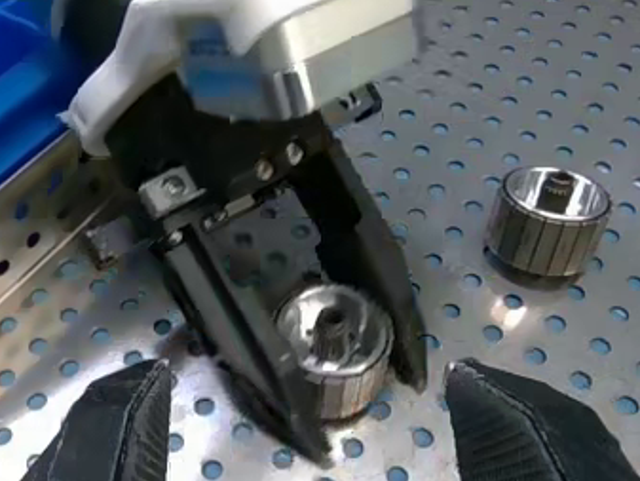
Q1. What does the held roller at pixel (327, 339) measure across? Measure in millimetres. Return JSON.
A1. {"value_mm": 29}

